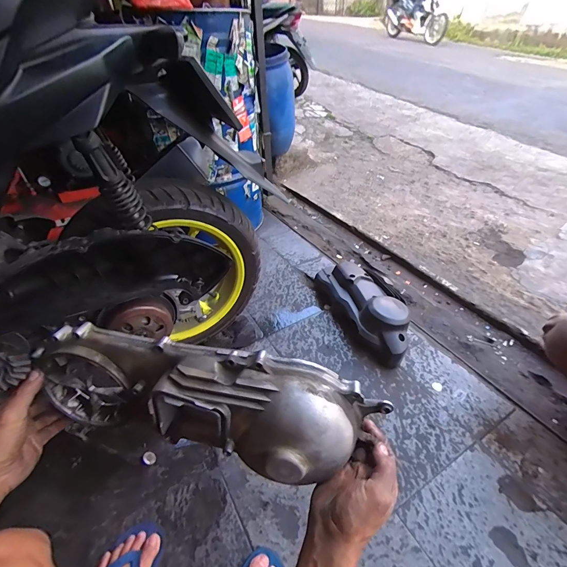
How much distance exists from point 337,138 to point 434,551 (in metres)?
2.647

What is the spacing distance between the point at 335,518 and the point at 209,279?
1.567ft

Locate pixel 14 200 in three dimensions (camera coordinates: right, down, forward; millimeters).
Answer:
(-980, -301, 1111)

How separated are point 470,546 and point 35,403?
0.838 meters

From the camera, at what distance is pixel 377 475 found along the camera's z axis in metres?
0.327

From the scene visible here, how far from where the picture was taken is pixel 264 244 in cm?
145.4

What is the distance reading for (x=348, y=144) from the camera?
2538 mm

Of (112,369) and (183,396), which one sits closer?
(183,396)

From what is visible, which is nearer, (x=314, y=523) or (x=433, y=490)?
(x=314, y=523)

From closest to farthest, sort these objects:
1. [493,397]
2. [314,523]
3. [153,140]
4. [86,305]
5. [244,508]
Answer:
[314,523] → [86,305] → [244,508] → [493,397] → [153,140]

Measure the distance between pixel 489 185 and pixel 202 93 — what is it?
1997 millimetres

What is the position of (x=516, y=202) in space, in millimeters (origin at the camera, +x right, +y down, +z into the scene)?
(1367, -471, 1811)

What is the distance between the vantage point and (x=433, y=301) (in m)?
1.236

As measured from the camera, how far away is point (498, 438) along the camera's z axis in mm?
781

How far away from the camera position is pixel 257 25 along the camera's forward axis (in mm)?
1249

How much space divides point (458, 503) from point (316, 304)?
695mm

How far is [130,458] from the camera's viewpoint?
705 mm

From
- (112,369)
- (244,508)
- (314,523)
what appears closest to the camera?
(314,523)

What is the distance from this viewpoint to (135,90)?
49.7cm

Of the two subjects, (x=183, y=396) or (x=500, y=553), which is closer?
(x=183, y=396)

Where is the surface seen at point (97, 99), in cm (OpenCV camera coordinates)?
(-26.2, -25.9, 43.3)

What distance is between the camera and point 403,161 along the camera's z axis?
227.5 cm

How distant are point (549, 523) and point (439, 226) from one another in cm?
132.2
